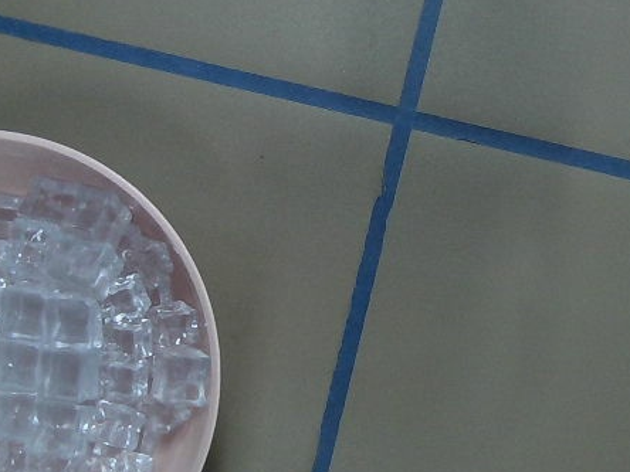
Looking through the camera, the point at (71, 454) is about 310 mm away.
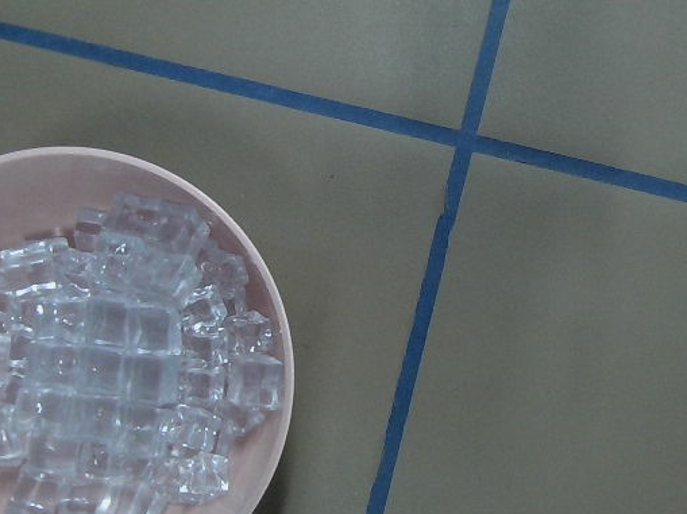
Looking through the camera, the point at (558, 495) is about 353 mm away.
